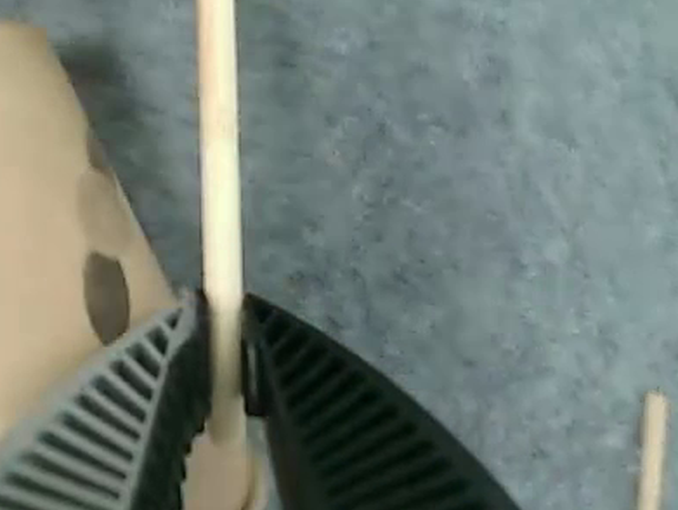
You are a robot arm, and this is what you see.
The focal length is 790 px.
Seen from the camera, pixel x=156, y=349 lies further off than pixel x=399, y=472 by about 20 mm.
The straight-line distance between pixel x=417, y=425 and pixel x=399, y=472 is 8 mm.
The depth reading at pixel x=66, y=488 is 87 mm.
